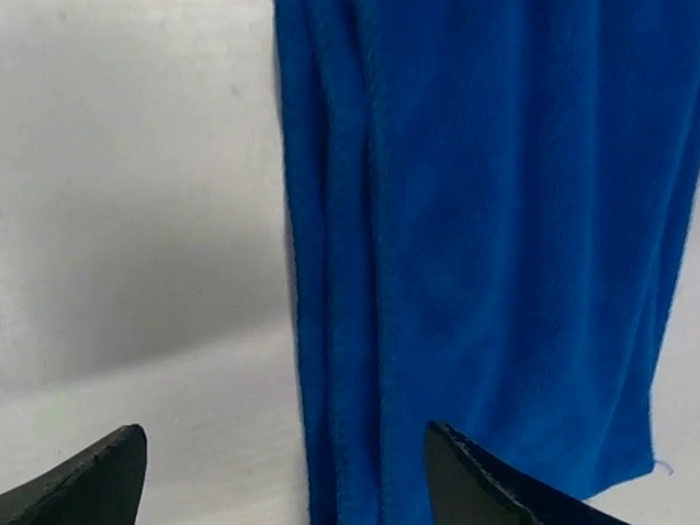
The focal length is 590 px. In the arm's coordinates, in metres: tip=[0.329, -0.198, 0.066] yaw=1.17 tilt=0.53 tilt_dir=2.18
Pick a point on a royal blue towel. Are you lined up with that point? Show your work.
Royal blue towel: at (507, 238)
Going straight down, the gripper lands at: (244, 348)
Gap right in the image ≈ 0.088 m
Gap up in the image ≈ 0.034 m
Image right, in the arm's axes = (cos(yaw), sin(yaw)) = (cos(1.17), sin(1.17)) = (0.390, 0.921)
Image up, in the arm's axes = (-sin(yaw), cos(yaw)) = (-0.921, 0.390)
Move = gap right × image right + gap up × image up = 0.088 × (0.390, 0.921) + 0.034 × (-0.921, 0.390) = (0.003, 0.094) m
Target = tip + move = (0.329, -0.198) + (0.003, 0.094) = (0.332, -0.104) m
Length of the move = √(0.003² + 0.094²) = 0.094 m
Lined up (within 0.02 m)? 0.094 ≥ 0.02, so no
